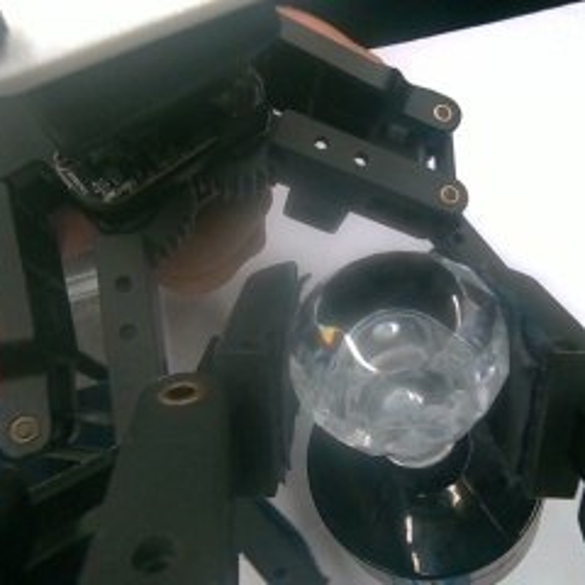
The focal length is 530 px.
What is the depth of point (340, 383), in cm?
8.2
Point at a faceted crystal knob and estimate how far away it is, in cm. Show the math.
Location: (398, 359)
Edges: (323, 428), (475, 276)
Span in pixels = √((475 − 323)² + (428 − 276)²) = 215 px
Actual span ≈ 3.5 cm
Depth = focal length × actual span / span in pixels = 530 × 3.5 / 215 = 8.6 cm
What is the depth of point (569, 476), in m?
0.079
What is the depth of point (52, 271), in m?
0.112
